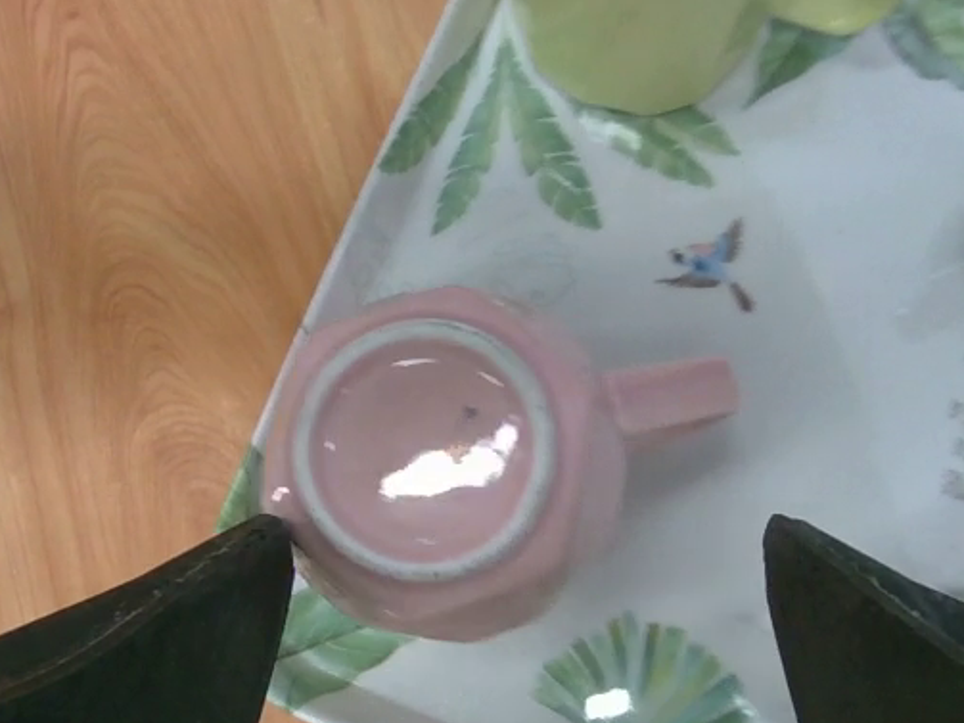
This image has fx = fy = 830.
- Ignore everything else; how wide is the pink mug near (455, 432), in cm?
- About 6.8 cm across.
- Can you tell how far the leaf-print tray is from the camera, in cm?
- It's 24.9 cm away.
- Give me the range from the camera to the pink mug near (455, 432). I need it in cm.
- 14.7 cm from the camera.
